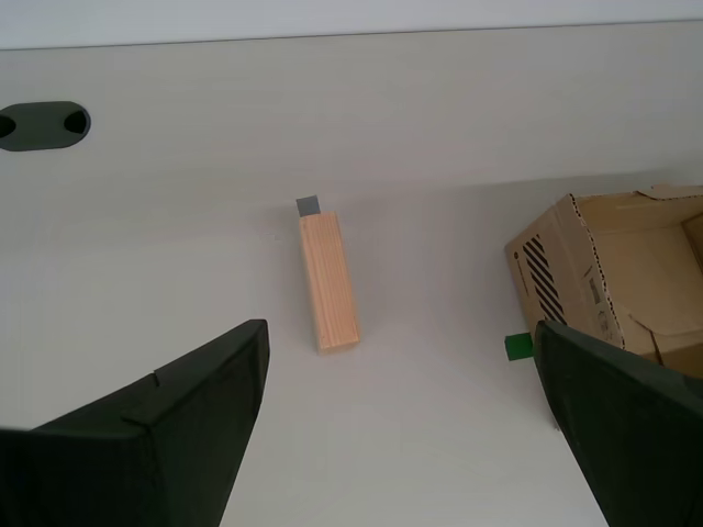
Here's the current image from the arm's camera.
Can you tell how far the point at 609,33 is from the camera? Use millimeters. Close to 584 mm.
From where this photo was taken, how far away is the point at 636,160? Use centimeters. 52.7 cm, roughly.
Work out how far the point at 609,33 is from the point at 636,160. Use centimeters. Around 19.6 cm, point to point.
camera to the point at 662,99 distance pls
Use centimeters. 55.8 cm from the camera.
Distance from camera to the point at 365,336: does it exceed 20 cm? yes
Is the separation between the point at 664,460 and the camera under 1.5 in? no
